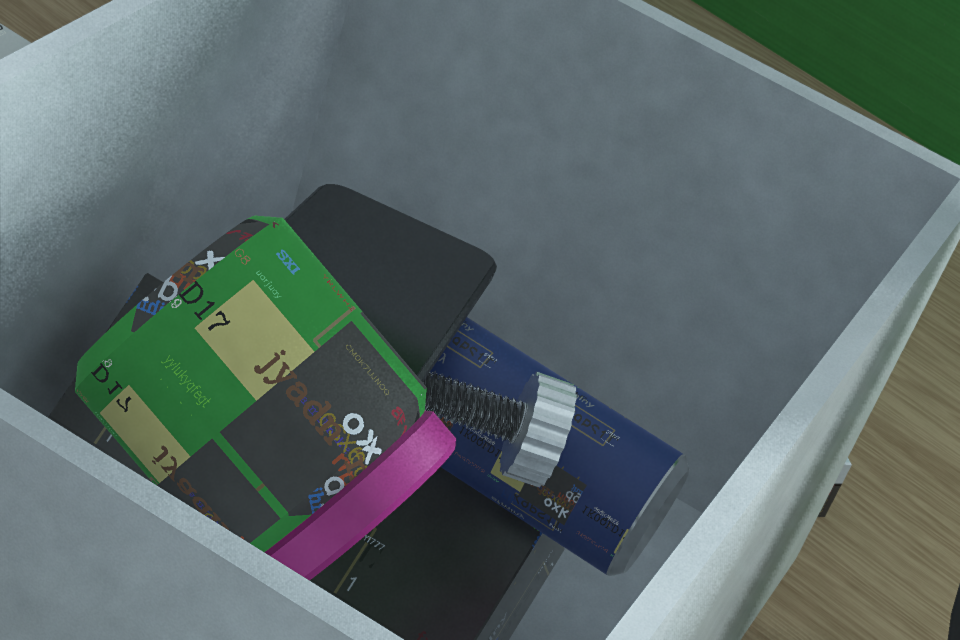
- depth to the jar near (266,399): 0.618m
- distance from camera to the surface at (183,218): 0.922m
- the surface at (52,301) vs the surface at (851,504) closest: the surface at (52,301)
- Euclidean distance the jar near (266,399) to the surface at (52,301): 0.256m
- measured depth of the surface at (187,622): 0.599m
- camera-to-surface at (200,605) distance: 0.594m
